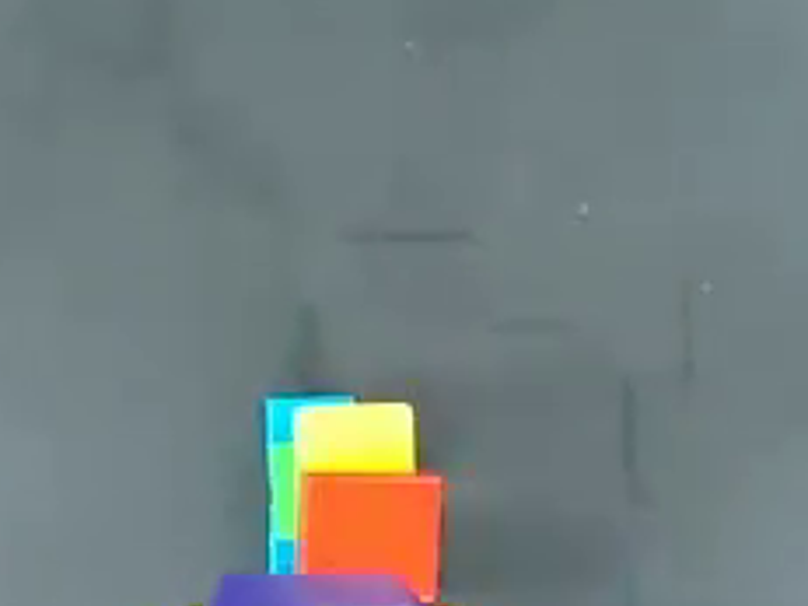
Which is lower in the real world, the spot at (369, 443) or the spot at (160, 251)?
The spot at (160, 251) is lower.

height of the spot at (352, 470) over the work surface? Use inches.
It's 3.4 in up.

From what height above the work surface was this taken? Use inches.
It's 11.0 in up.

